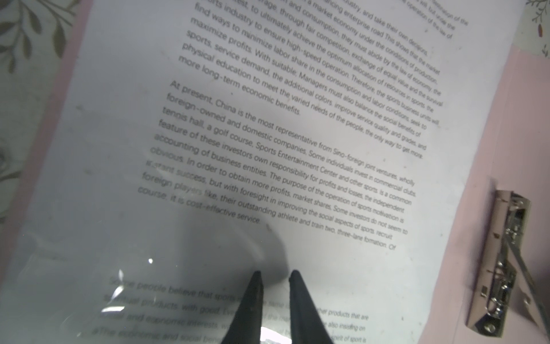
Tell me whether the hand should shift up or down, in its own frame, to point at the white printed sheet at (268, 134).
up
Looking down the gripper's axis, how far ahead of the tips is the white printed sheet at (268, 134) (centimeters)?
2.8
